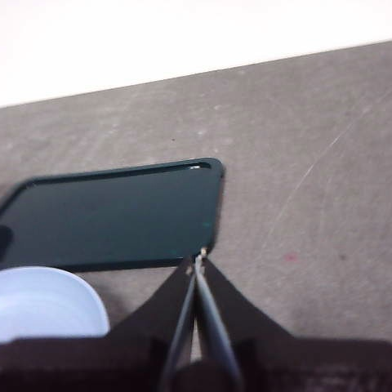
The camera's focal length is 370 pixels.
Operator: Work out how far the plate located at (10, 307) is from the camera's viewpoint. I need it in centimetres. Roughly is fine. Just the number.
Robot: 30
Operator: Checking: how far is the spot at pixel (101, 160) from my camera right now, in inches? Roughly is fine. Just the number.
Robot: 20
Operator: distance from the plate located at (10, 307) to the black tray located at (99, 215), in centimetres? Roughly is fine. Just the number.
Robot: 12
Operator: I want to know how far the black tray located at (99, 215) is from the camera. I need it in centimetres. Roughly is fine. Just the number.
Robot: 38
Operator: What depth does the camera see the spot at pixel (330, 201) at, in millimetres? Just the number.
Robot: 329
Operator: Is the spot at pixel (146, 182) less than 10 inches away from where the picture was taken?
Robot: No
